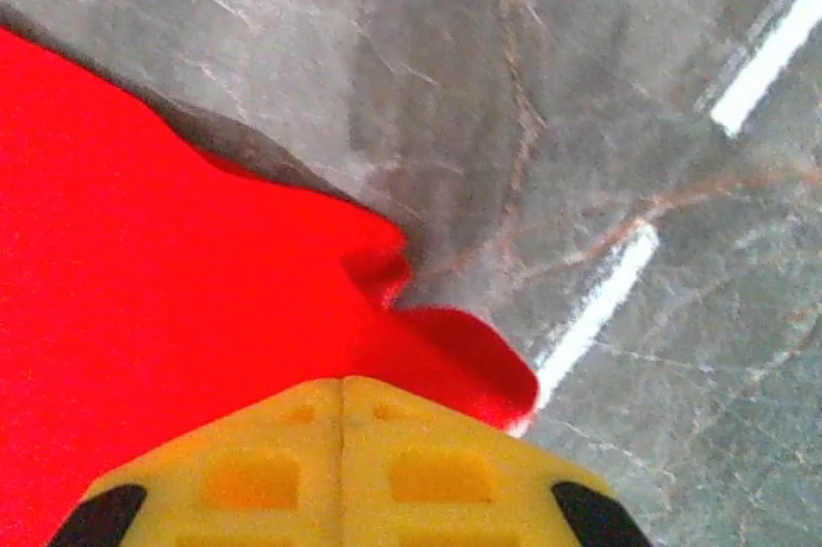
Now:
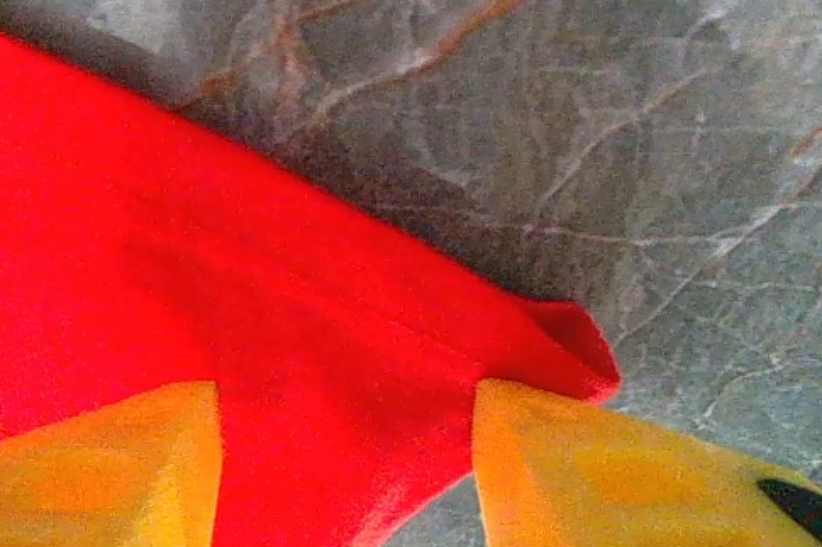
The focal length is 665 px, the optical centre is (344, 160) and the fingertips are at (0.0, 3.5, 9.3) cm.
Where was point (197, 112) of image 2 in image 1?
[447, 275]
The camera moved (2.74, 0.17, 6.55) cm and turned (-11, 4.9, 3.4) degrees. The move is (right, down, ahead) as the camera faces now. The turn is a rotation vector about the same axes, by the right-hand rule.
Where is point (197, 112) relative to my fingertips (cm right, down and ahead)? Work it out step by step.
Match in image 1: (447, 275)
Lens distortion: small
Corrected for the turn = (447, 275) rotated by (11, -4.9, -3.4) degrees = (391, 141)
Parallax in x = 391 − 197 = 194 px
Pixels from centre = 391 − 344 = 47 px
Depth = (focal length × move right − pixels from centre × move ahead) ÷ parallax = (665 × 2.74 − 47 × 6.55) ÷ 194 = (1822.1 − 307.85) ÷ 194 = 1514.25 ÷ 194 = 7.8 cm
Right of the camera = (x − centre x) × depth ÷ focal length = (197 − 344) × 7.8 ÷ 665 = -1.7 cm
Down from the camera = (y − centre y) × depth ÷ focal length = (112 − 160) × 7.8 ÷ 665 = -0.6 cm
Offset = (right, down, depth) − fingertips = (-1.7, -0.6, 7.8) − (0.0, 3.5, 9.3) = (-1.7, -4.1, -1.5) cm
Is that point where the fingertips would close? no
